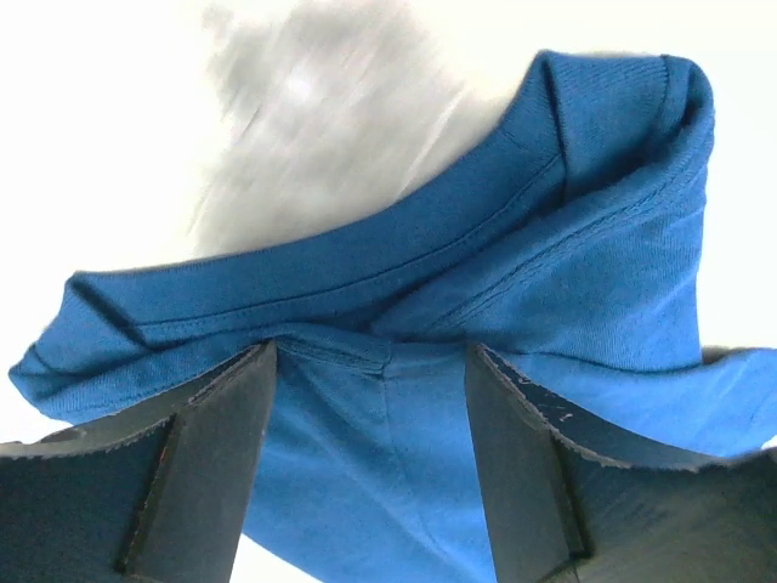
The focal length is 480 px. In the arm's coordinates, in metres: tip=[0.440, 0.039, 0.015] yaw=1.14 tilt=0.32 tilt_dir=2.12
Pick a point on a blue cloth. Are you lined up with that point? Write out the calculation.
Blue cloth: pixel (551, 248)
Where the gripper would land: (367, 351)
Error right in the image ~ 0.052 m
Error up in the image ~ 0.036 m
Image right, in the arm's axes = (cos(yaw), sin(yaw)) = (cos(1.14), sin(1.14)) = (0.418, 0.909)
Image up, in the arm's axes = (-sin(yaw), cos(yaw)) = (-0.909, 0.418)
Move = error right * image right + error up * image up = 0.052 * (0.418, 0.909) + 0.036 * (-0.909, 0.418) = (-0.011, 0.062) m
Target = tip + move = (0.440, 0.039) + (-0.011, 0.062) = (0.429, 0.101) m
Distance to move = sqrt((-0.011)**2 + 0.062**2) = 0.063 m
Lined up (within 0.02 m)? 0.063 >= 0.02, so no
